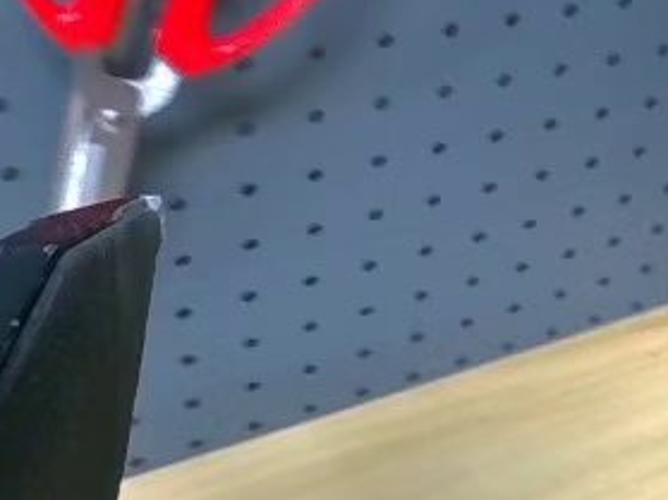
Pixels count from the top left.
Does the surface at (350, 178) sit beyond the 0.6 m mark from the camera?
no
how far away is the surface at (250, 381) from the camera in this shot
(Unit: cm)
Estimated at 37.8 cm.
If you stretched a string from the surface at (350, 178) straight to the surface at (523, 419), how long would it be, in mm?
145 mm or so.
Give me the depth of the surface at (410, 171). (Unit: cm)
The camera is 33.8 cm from the surface at (410, 171).
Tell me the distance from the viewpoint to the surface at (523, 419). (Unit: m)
That's 0.408 m.
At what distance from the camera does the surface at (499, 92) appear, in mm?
About 330 mm.
